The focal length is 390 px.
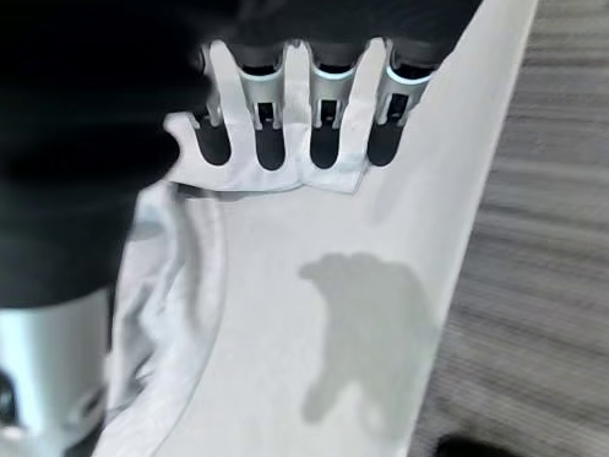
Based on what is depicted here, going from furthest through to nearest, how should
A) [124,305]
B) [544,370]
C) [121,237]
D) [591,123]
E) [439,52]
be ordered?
[591,123] > [544,370] > [124,305] > [439,52] > [121,237]

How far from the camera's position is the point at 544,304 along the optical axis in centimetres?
71.4

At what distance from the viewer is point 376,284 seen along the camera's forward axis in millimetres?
331

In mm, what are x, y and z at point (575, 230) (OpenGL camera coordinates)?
(501, -5, -735)

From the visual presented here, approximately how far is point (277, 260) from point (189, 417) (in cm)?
15.4

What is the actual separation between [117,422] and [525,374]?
2.202 feet

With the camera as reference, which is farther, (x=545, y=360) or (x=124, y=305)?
(x=545, y=360)

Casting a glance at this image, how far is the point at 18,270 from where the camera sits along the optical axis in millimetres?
54

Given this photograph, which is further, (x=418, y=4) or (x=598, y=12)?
(x=598, y=12)

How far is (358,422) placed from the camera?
31.0 cm

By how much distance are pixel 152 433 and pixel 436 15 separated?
14.00 inches

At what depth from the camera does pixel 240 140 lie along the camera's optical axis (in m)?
0.318

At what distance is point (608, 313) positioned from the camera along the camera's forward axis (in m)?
0.676

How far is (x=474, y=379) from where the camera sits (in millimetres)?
727

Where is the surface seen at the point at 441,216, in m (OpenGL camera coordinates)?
(0.117, 0.010, -0.335)

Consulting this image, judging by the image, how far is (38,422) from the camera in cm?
6.3

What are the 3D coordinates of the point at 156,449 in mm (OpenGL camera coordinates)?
(-125, -187, -321)

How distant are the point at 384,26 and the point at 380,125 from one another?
8.0 cm

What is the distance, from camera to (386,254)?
0.335 metres

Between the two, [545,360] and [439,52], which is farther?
[545,360]

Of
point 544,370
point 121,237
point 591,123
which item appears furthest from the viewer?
point 591,123

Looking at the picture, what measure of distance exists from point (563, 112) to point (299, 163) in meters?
0.740

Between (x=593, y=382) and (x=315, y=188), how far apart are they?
631 millimetres
